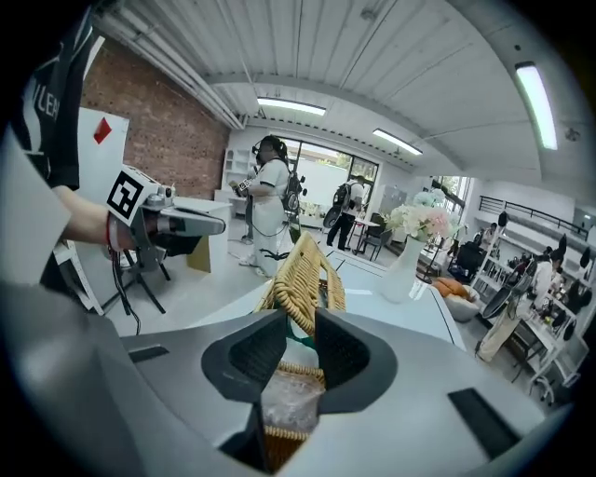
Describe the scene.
A gripper is at a woven, straw-coloured object on a white table, with a vase of pale flowers nearby. Several people are standing around a bright room with a brick wall, shelves and ceiling lights. At the left, an arm is next to another gripper-like device with a black and white marker.
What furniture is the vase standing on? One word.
Table
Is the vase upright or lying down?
The vase is standing upright.
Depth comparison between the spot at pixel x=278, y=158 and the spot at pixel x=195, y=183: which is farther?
It's the spot at pixel x=195, y=183.
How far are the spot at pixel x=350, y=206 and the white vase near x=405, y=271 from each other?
About 2.16 m apart.
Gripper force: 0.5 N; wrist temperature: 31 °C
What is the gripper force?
The gripper force is 0.5 N.
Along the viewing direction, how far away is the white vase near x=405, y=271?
0.35 m.
